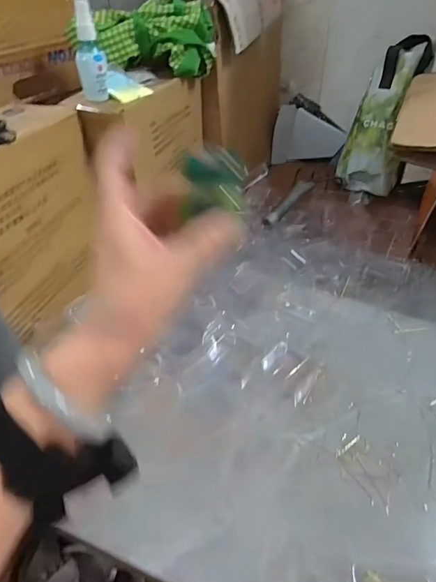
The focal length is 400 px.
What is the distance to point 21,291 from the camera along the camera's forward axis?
522 millimetres

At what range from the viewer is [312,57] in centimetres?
100.2

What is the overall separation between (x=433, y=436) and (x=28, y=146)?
1.957ft

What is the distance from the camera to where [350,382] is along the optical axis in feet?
1.693

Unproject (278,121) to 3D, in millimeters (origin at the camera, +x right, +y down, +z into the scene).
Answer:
(157, -439, 1034)

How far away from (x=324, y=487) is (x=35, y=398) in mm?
330

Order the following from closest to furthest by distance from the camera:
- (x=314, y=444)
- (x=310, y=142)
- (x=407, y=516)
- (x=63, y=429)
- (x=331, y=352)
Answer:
1. (x=63, y=429)
2. (x=407, y=516)
3. (x=314, y=444)
4. (x=331, y=352)
5. (x=310, y=142)

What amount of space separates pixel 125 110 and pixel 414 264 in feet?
1.792

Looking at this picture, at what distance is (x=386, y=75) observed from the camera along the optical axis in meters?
0.867

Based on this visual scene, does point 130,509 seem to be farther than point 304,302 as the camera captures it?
No

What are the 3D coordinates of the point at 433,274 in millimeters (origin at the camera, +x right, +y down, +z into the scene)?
(381, -29, 700)

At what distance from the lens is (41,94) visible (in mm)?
742

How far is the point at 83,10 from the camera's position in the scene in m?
0.521

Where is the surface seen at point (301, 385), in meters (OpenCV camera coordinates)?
(0.108, 0.124, 0.517)

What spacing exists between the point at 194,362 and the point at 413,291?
1.296 ft

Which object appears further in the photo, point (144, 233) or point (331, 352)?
point (331, 352)

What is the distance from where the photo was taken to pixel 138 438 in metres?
0.452

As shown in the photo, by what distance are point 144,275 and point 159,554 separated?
0.975 feet

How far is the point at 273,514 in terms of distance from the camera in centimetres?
39.7

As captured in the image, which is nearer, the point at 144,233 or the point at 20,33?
the point at 144,233

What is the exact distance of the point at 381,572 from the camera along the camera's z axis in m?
0.362

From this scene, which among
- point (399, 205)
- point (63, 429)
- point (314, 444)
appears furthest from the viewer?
point (399, 205)

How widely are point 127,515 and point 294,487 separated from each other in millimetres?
176
